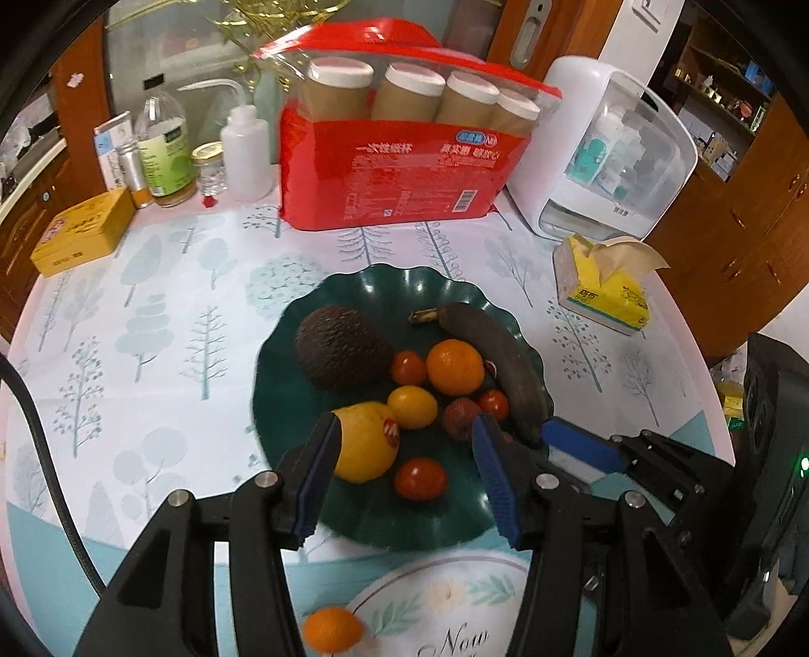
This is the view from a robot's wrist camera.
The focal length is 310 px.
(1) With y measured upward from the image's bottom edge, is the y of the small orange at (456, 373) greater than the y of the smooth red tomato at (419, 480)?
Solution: yes
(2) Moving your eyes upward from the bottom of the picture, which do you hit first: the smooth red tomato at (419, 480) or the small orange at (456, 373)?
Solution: the smooth red tomato
